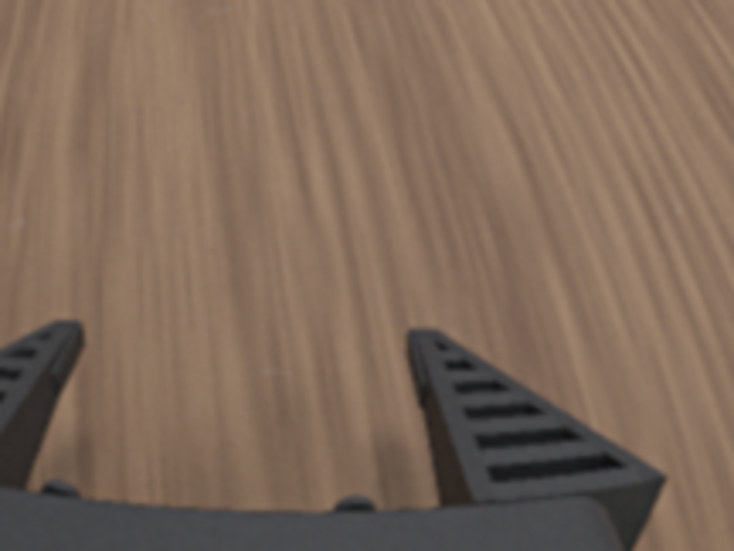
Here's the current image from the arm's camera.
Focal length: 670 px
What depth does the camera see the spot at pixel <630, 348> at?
About 16.2cm from the camera.
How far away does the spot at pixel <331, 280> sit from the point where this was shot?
16.7cm.
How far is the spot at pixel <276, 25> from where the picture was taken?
I'd say 20.3cm.
